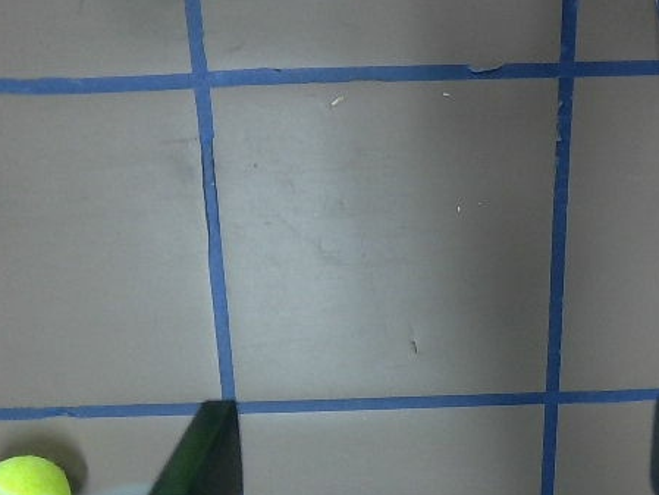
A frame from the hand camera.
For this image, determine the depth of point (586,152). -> 44.9cm, roughly.
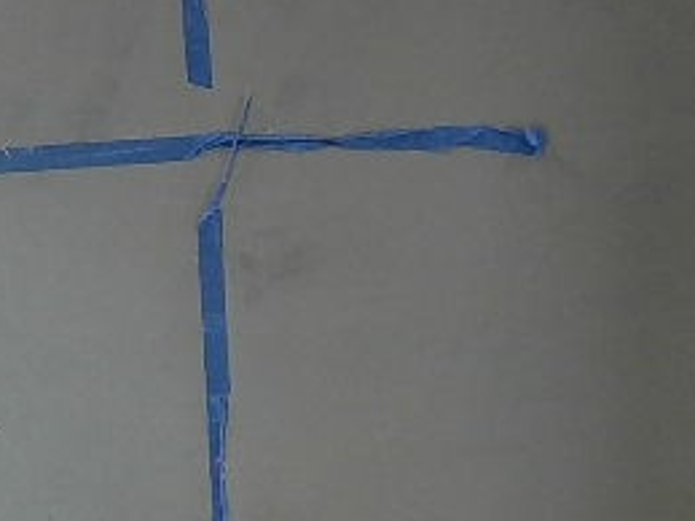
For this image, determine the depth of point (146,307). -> 49.7cm, roughly.
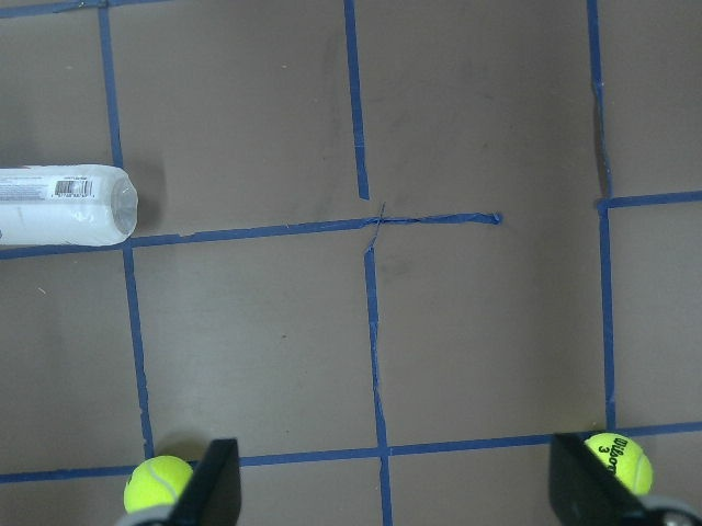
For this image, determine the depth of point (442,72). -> 49.8cm, roughly.
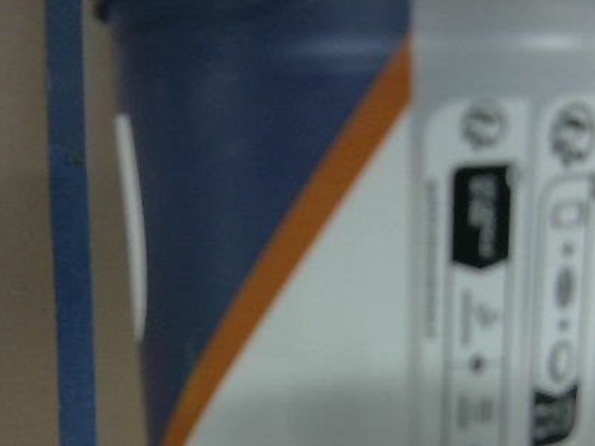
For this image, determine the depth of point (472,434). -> 7.9cm, roughly.
